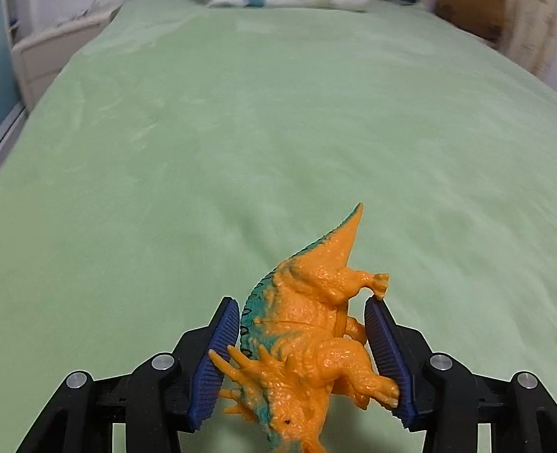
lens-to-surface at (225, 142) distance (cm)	28
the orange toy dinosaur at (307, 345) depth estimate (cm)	9
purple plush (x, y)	purple plush not visible
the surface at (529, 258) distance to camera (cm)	21
